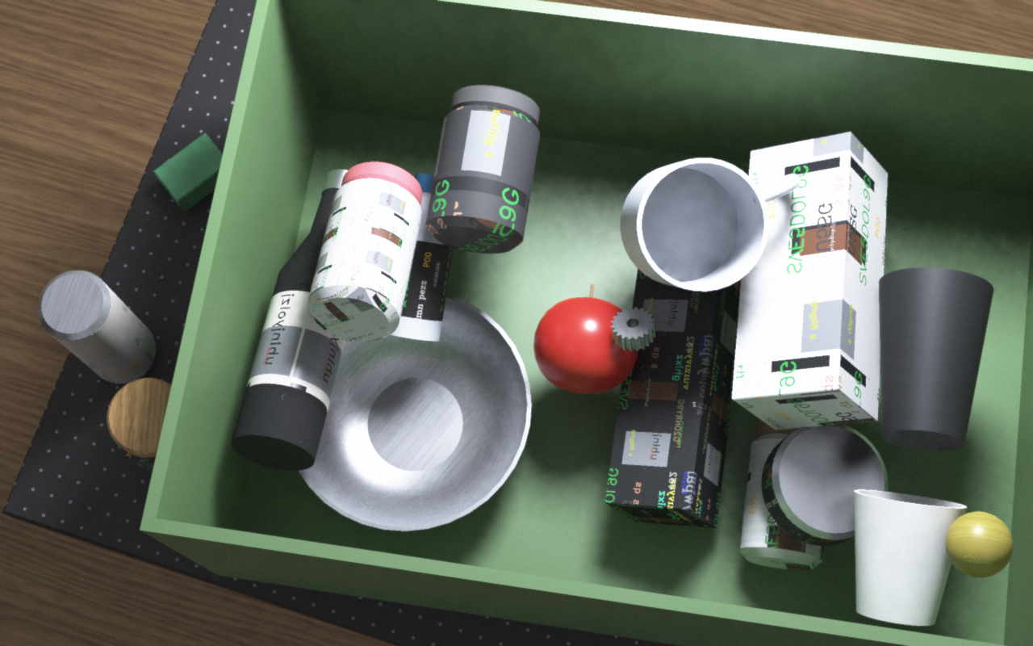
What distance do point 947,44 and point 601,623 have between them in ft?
3.793

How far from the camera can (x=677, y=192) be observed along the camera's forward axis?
3.764ft

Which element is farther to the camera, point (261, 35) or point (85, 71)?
point (85, 71)

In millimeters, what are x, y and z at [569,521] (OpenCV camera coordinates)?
(40, 151, 1201)

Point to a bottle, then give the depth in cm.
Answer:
[291, 362], 110.8 cm

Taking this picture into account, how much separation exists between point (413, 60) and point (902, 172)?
0.398 m

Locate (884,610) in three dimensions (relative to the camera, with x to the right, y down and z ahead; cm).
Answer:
(24.5, 19.1, 104.8)

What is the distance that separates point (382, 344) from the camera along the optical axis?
1229 mm

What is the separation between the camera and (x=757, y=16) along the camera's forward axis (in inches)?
79.29

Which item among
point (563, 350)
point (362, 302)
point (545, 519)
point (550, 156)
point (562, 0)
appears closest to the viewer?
point (362, 302)

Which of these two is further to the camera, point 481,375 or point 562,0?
point 562,0

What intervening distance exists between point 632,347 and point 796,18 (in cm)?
103.1

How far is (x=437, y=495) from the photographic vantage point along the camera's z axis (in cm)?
119.8

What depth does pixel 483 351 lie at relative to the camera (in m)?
1.214

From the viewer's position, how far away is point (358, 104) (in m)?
1.287

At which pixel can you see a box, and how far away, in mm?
(676,408), 1143 mm

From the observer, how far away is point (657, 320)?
1.171 m

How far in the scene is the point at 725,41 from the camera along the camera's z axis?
3.551 feet
